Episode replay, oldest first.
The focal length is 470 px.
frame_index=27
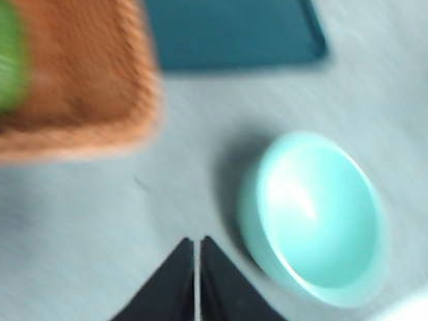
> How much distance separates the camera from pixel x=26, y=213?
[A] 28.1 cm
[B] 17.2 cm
A
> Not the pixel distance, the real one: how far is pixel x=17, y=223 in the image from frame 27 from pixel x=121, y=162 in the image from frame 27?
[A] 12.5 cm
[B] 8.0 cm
B
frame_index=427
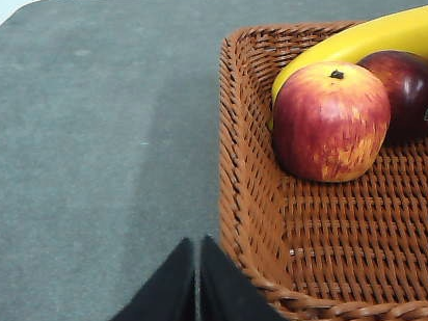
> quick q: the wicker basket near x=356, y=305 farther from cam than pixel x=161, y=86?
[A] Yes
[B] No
B
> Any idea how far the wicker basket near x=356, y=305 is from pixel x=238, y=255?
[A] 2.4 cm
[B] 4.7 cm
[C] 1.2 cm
B
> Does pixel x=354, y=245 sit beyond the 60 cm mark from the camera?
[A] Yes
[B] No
B
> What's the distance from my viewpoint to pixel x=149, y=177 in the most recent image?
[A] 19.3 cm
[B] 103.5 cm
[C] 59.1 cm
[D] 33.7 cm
D
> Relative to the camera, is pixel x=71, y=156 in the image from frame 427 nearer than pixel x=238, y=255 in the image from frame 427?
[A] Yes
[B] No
B
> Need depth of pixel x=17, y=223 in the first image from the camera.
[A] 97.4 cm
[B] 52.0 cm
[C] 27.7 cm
C
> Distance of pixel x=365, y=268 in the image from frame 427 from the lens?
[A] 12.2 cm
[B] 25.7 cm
B
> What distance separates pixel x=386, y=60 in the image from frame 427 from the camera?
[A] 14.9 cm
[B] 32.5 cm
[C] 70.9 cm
B
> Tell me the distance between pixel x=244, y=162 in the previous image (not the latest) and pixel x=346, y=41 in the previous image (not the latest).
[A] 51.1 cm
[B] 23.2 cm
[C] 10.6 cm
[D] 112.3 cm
B
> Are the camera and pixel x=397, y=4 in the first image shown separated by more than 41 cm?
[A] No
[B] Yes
B
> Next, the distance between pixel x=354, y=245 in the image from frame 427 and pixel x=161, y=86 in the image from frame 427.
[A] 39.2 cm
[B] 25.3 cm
B
